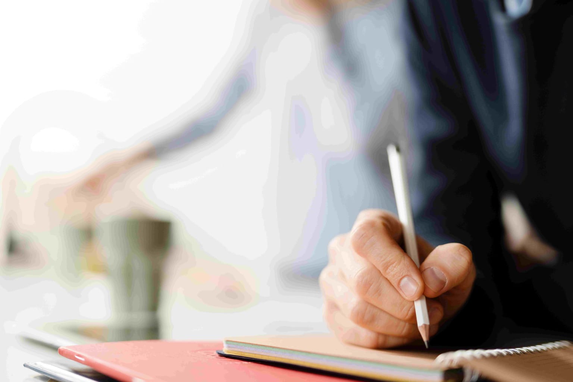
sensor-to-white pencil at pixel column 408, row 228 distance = 0.485 m
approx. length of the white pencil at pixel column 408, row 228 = 0.168 m
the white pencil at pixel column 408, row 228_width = 0.009 m
